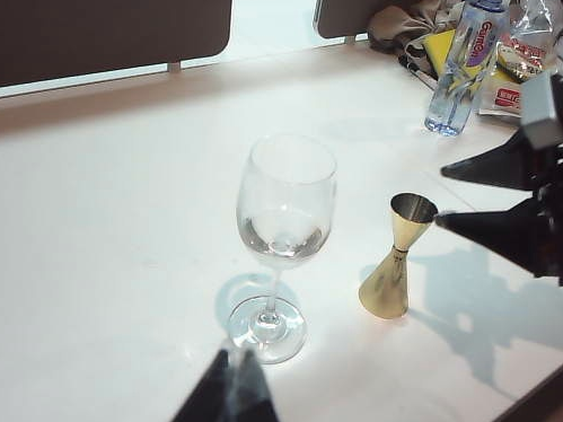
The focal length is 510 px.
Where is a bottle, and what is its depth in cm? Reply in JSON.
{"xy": [484, 18], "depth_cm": 71.7}
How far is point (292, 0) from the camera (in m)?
1.289
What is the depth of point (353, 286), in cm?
55.2
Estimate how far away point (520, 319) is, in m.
0.543
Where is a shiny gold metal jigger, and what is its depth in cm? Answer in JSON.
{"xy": [384, 291], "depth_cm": 51.6}
